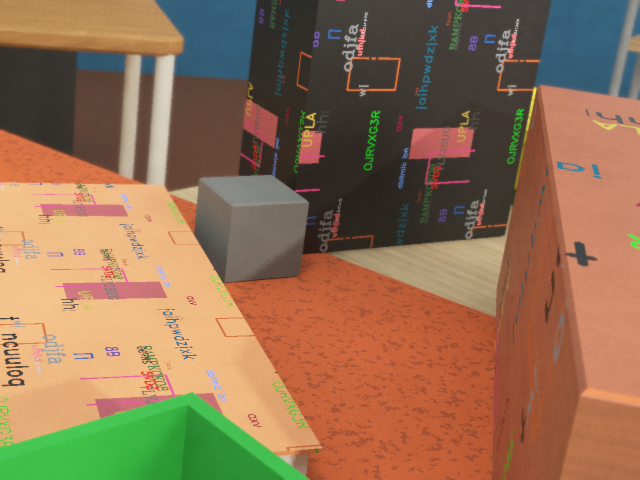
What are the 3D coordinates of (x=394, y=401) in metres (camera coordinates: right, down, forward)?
(0.018, 0.038, 0.256)

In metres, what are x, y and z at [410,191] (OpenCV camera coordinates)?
(0.029, -0.016, 0.349)

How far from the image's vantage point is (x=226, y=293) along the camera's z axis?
0.270m

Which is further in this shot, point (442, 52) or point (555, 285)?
point (442, 52)

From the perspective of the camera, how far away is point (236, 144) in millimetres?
2818

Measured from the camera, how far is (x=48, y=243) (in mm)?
286

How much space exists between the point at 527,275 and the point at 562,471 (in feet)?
0.328

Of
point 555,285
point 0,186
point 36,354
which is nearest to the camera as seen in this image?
point 555,285

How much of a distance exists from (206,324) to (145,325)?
14mm

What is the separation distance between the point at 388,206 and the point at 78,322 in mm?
132

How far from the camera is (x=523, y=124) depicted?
0.363 meters

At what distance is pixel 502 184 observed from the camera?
0.369m

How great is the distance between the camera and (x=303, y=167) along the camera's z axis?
1.067ft

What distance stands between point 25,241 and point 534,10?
0.177 meters

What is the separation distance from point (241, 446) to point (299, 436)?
0.193 ft

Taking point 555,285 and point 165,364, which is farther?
point 165,364

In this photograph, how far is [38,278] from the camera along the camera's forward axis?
0.265 meters

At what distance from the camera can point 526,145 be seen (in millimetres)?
307

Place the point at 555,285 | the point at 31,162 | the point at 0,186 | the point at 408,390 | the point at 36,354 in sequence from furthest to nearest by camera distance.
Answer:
the point at 31,162, the point at 0,186, the point at 408,390, the point at 36,354, the point at 555,285

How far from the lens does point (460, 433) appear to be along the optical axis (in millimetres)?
245

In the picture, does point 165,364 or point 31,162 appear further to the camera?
point 31,162

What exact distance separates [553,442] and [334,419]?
10.5 centimetres

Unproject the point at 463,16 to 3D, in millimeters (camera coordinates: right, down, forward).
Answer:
(45, -70, 334)
